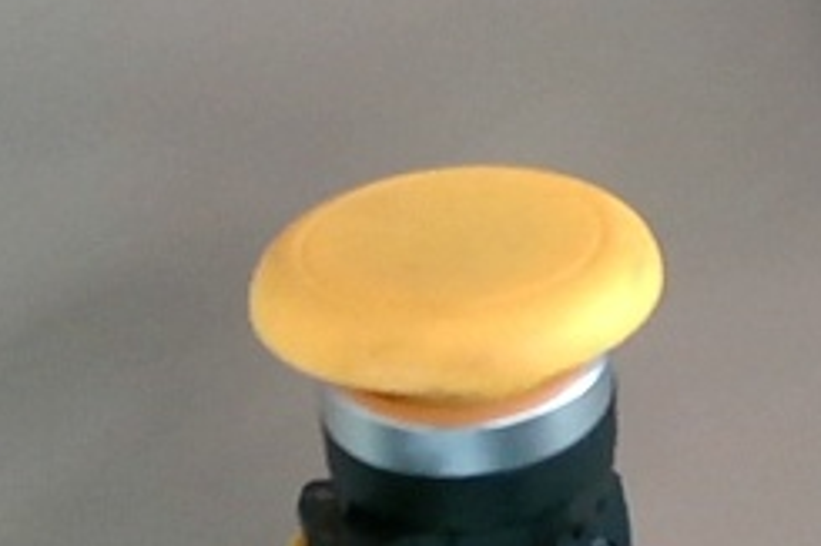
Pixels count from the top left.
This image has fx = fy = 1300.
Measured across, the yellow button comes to 4 centimetres.
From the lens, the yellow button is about 12 centimetres away.
